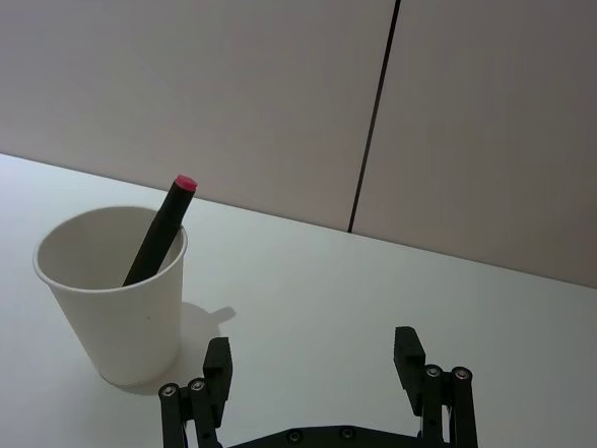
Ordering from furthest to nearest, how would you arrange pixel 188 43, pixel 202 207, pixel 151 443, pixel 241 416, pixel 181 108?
1. pixel 202 207
2. pixel 181 108
3. pixel 188 43
4. pixel 241 416
5. pixel 151 443

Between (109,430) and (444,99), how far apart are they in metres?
0.39

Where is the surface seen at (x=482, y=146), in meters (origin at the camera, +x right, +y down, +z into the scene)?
(0.181, -0.076, 0.389)

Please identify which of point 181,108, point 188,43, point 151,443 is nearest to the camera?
point 151,443

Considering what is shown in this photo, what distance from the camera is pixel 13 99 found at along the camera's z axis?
0.50 meters

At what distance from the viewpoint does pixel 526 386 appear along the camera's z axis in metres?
0.34

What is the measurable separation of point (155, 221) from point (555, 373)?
36.9cm

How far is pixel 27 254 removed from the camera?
0.41 metres

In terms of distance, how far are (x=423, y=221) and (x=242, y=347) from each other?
24.9cm

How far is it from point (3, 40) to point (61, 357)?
371 mm

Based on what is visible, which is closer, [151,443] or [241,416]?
[151,443]

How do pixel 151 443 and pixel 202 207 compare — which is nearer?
pixel 151 443

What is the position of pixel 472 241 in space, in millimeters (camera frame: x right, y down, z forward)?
(200, 20, 456)

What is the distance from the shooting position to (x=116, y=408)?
11.66 inches

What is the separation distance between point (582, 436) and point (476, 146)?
0.26 metres

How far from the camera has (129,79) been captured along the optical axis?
0.45m

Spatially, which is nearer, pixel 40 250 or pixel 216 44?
pixel 40 250

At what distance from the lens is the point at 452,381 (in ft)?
0.48

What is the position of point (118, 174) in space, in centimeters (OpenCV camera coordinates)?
(-23.7, -6.6, 52.8)

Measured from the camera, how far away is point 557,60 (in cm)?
32.7

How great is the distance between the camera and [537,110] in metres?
0.35

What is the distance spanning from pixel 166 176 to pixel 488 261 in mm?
411

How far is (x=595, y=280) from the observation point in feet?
1.44
